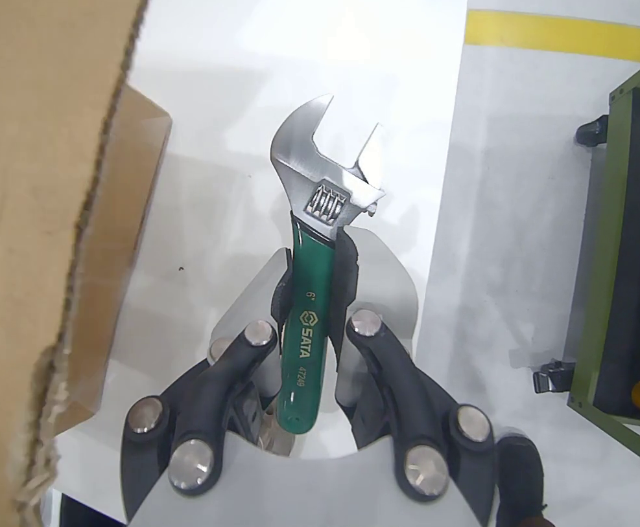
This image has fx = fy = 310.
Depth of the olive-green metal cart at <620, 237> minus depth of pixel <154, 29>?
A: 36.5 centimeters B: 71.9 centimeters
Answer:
A
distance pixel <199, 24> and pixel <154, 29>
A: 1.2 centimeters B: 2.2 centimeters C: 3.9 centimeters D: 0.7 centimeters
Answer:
C
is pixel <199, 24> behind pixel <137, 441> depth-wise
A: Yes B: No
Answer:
A
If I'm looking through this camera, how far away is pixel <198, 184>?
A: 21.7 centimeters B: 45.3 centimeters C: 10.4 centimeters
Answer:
A
